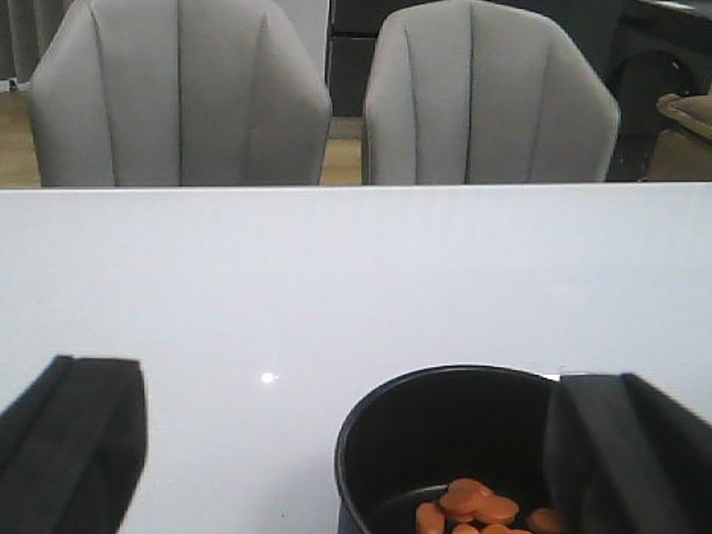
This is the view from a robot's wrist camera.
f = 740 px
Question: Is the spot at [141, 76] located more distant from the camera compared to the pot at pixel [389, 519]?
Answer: Yes.

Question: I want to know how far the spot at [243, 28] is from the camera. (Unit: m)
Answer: About 1.252 meters.

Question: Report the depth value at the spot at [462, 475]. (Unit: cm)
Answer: About 45.9 centimeters.

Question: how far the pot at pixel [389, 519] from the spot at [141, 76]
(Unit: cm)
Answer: About 99.2 centimeters.

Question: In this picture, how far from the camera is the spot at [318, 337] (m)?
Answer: About 0.605 meters.

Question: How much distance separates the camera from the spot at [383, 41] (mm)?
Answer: About 1285 millimeters.

